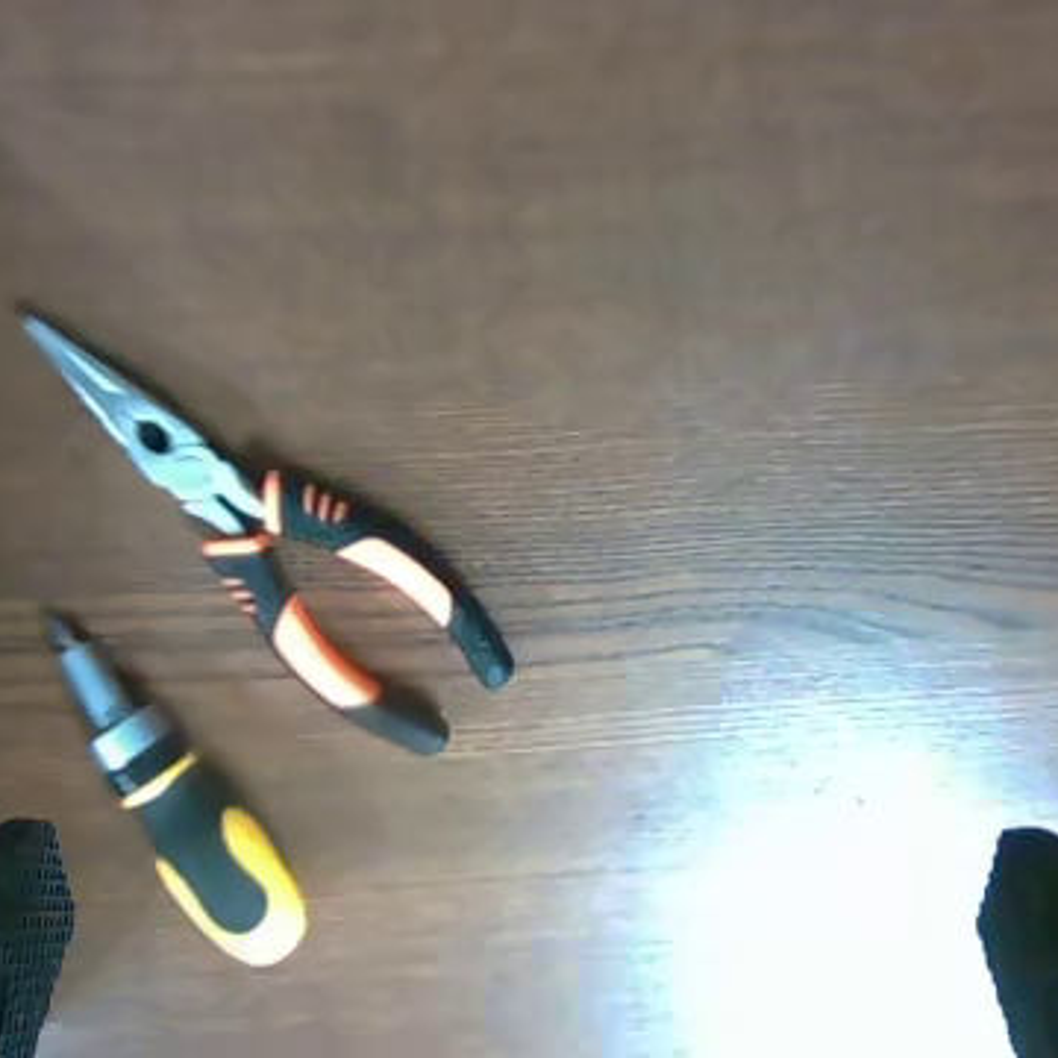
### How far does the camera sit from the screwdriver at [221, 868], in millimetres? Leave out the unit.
273

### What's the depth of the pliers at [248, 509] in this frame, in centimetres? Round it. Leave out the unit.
27

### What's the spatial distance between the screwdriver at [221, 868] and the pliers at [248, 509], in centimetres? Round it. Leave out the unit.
10

